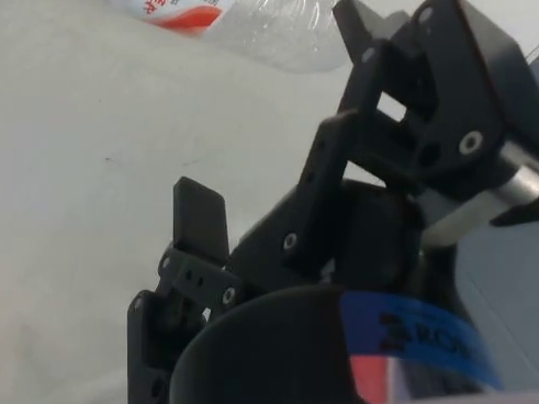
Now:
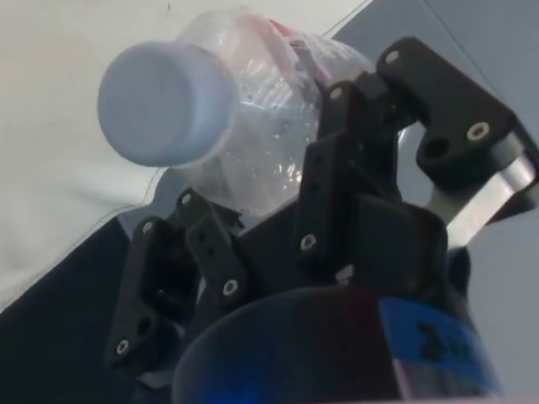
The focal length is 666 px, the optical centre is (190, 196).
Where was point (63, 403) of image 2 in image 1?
out of view
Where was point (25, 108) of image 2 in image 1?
[165, 135]
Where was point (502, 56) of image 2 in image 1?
out of view
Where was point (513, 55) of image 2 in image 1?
out of view
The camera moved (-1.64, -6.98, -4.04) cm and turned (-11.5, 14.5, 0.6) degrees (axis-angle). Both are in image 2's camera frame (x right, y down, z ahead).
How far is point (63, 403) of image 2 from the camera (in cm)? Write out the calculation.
Same point in image 1: out of view, so can't triangulate
Depth by eye ~ 112.2 cm
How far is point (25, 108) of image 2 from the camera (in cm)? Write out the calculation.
Same point in image 1: (165, 135)
Lens distortion: small
With the camera's turn undone = (165, 135) rotated by (11.5, -14.5, -0.6) degrees = (-16, -10)
Parallax in y = -10 - 108 = -118 px
Pixels from centre = -10 - 196 = -206 px
Depth = (focal length * move down - pixels from centre * move ahead) / parallax = (666 * (-6.98) - (-206) * (-4.04)) / (-118) = (-4648.68 - 832.24) / (-118) = -5480.92 / (-118) = 46.4 cm
